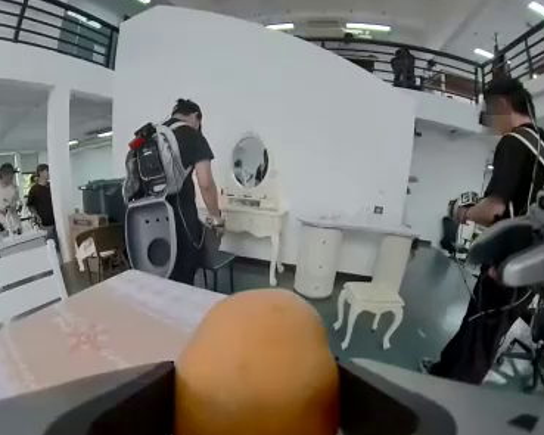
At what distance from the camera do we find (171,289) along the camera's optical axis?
622 millimetres

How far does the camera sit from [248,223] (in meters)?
2.292

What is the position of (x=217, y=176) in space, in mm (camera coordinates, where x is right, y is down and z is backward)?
(-671, -524, -2733)

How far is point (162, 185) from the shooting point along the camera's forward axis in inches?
45.75

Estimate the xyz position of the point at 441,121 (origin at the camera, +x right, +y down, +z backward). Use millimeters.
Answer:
(2973, -1784, -3387)

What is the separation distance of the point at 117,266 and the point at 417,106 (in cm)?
523.4

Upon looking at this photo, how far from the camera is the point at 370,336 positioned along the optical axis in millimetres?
1528

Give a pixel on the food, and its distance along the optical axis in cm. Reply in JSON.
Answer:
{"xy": [255, 391], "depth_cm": 5.5}

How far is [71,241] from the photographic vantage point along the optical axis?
240.2 centimetres

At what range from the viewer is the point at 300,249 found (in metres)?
2.118

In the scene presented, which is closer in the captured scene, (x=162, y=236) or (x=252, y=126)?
(x=162, y=236)

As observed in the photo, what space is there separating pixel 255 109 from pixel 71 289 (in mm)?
2891

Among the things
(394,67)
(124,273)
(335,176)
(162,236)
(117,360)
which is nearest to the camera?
(117,360)

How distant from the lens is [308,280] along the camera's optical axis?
2052 mm

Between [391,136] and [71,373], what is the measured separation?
284.5 centimetres

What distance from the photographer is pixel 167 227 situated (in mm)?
1166

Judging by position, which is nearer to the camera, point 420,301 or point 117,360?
point 117,360

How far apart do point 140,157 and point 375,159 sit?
2210 mm
